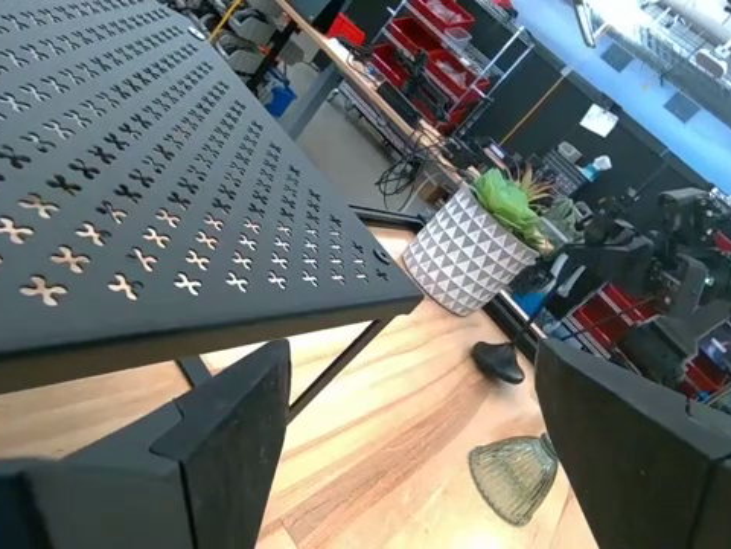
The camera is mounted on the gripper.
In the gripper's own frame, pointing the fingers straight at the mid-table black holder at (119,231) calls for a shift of 7 cm to the left and 3 cm up.
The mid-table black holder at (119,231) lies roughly 8 cm from the fingertips.
